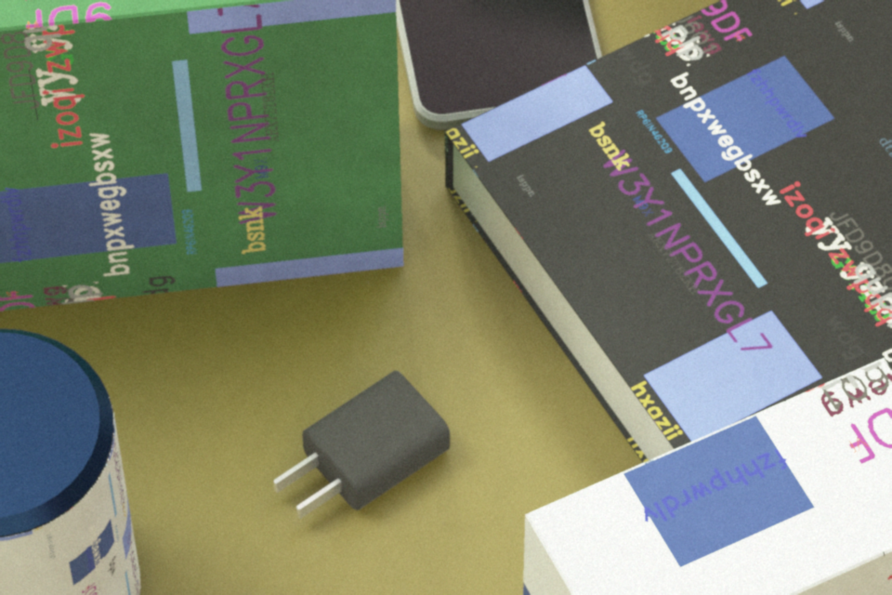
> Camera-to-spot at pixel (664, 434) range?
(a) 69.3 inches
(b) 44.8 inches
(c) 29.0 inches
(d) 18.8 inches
b
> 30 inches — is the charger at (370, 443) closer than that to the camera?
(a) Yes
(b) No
b
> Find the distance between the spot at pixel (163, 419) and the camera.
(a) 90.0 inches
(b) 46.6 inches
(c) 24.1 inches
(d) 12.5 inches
b
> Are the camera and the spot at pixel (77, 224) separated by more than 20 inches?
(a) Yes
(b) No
a
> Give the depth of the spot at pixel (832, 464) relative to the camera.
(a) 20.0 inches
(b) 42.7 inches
b
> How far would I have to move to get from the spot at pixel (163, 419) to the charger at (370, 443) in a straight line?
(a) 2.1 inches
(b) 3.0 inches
b
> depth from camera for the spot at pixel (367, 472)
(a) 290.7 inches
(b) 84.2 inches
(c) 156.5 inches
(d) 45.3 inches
d
